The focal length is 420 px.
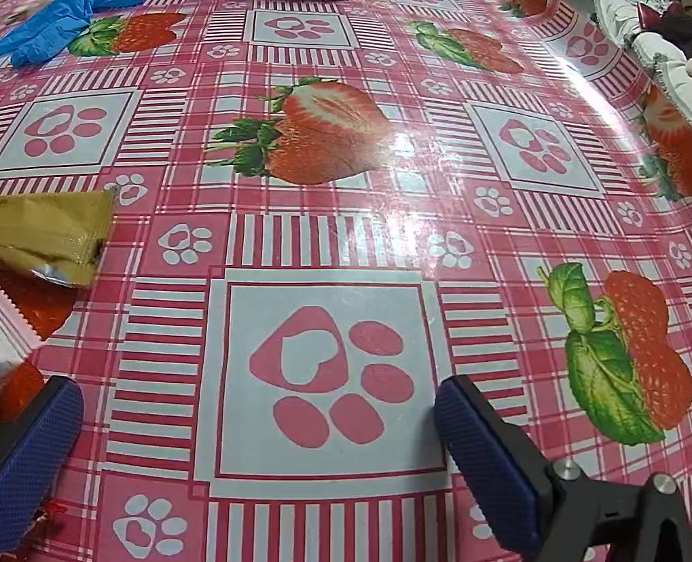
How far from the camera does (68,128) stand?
16.0 cm

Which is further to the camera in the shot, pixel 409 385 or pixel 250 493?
pixel 409 385

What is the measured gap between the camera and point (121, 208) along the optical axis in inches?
5.46

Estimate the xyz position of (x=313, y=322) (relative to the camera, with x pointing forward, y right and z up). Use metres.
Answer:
(0.126, -0.010, -0.013)

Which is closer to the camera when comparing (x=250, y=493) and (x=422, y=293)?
(x=250, y=493)

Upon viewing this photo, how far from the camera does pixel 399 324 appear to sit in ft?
0.430

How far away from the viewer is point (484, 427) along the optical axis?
8.9 cm

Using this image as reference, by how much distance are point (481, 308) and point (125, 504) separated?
12.5 cm

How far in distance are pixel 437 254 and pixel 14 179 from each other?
18.2cm

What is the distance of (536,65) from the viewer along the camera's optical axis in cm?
27.2

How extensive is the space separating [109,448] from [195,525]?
31 millimetres

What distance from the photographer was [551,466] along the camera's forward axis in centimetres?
7.4

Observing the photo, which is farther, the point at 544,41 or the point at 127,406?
the point at 544,41

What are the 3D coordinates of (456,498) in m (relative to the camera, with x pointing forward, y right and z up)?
(0.104, 0.034, -0.060)

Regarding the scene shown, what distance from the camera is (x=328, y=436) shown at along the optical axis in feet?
0.354

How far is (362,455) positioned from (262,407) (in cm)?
3.1

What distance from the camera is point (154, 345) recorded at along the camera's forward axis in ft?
0.367
